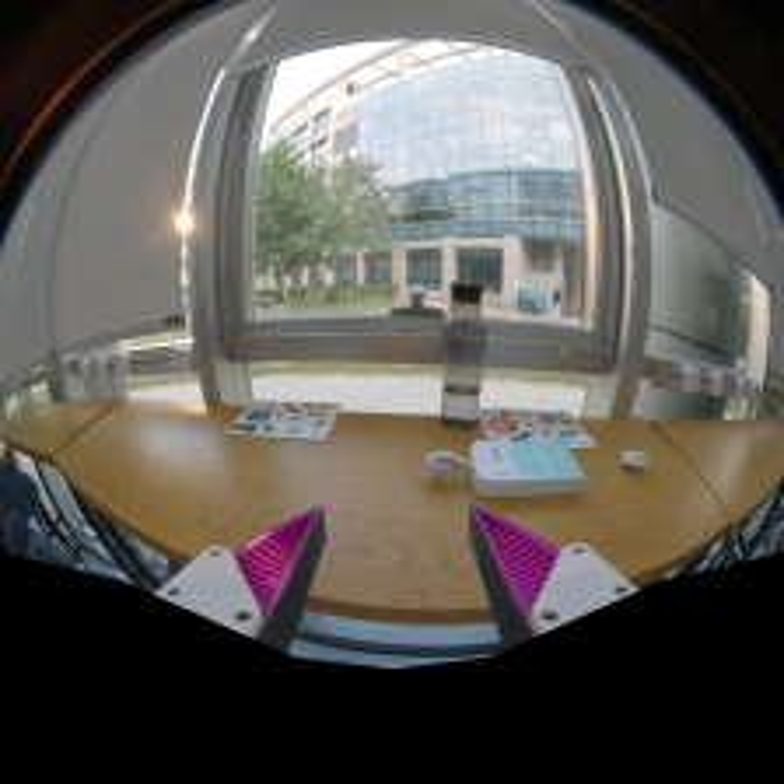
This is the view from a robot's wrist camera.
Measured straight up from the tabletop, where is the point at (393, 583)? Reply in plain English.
It's 0.000 m up.
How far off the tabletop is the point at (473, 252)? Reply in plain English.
Its height is 0.321 m.
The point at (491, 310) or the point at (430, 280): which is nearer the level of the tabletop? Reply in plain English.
It's the point at (491, 310).
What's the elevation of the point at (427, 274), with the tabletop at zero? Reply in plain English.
It's 0.269 m up.
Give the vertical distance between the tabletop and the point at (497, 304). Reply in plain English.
Its height is 0.208 m.
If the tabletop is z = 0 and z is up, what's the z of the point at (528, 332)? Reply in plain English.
It's 0.160 m up.
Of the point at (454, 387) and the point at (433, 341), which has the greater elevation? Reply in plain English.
The point at (433, 341) is higher.
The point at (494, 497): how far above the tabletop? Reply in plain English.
It's 0.000 m up.
